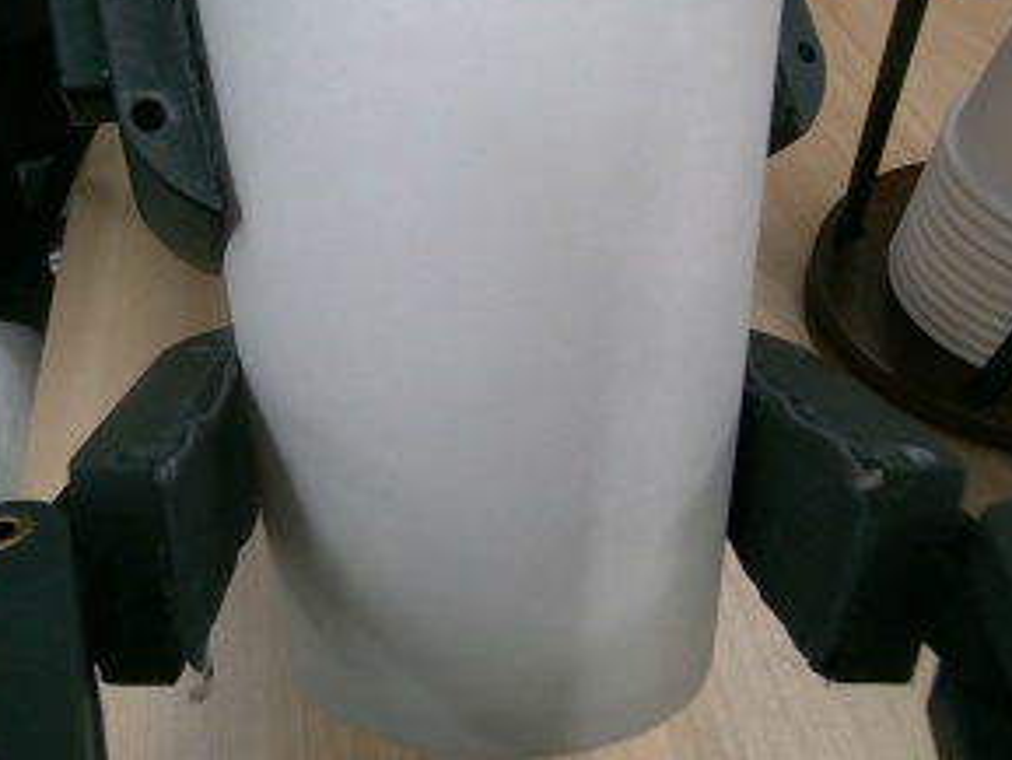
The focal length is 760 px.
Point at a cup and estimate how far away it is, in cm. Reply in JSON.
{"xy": [488, 323], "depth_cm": 6.6}
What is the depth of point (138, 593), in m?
0.07
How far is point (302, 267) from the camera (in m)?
0.07
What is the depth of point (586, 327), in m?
0.07
